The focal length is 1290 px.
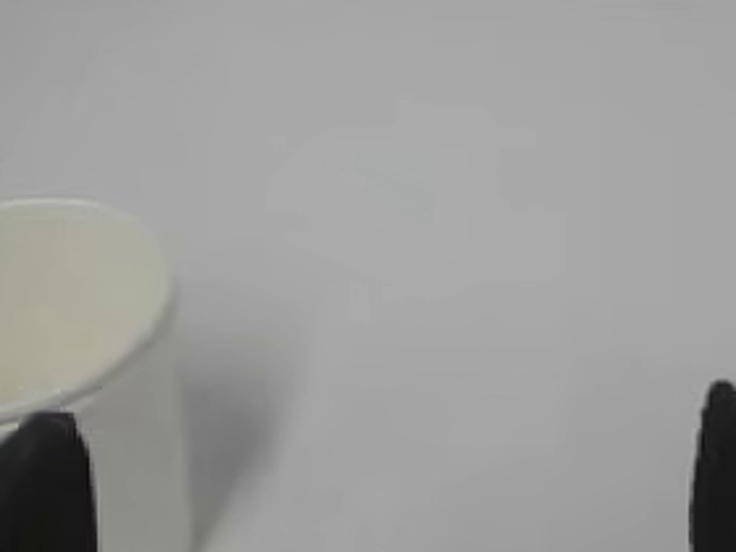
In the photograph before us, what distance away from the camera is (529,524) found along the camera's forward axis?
335 mm

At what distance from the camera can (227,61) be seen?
53.8 centimetres

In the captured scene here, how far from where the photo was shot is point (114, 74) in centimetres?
53.6

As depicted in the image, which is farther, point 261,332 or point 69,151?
point 69,151

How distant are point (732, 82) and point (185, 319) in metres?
0.23

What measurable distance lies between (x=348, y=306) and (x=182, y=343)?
5.3cm

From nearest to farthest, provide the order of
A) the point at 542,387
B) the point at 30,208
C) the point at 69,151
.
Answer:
the point at 30,208, the point at 542,387, the point at 69,151

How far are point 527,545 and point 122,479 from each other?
0.11 m

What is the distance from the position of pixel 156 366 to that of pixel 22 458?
173mm

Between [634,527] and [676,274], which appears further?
[676,274]

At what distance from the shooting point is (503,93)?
19.65 inches

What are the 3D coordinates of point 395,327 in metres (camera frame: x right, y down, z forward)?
(0.009, 0.016, 0.399)

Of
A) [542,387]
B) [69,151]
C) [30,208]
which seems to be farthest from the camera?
[69,151]

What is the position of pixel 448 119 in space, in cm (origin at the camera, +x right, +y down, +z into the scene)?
(3.1, -6.0, 48.9)

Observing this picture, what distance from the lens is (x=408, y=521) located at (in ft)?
1.11

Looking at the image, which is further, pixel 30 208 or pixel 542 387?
pixel 542 387

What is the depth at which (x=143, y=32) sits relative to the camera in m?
0.56

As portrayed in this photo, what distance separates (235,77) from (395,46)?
6.8 cm

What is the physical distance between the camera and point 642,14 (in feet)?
1.77

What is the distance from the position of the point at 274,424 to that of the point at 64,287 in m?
0.07

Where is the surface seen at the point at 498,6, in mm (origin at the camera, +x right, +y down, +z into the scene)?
(57, -117, 555)

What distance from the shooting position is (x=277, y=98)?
20.16 inches

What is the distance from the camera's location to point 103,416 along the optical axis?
0.880 feet
